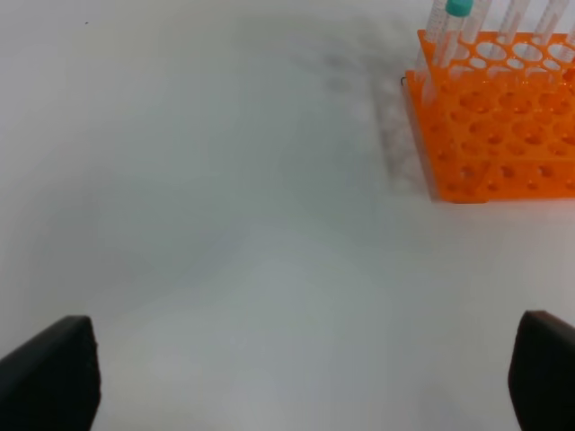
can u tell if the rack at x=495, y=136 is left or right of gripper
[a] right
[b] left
[a]
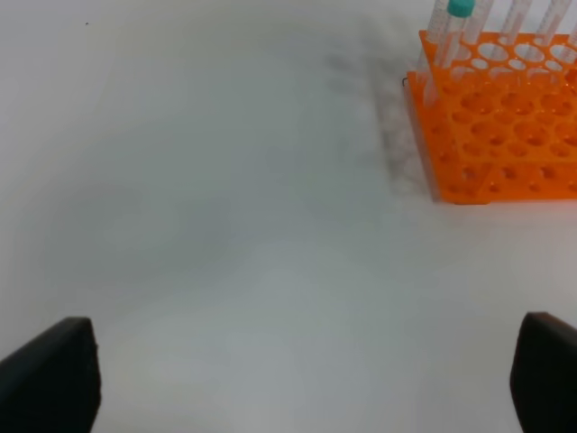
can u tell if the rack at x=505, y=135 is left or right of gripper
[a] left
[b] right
[b]
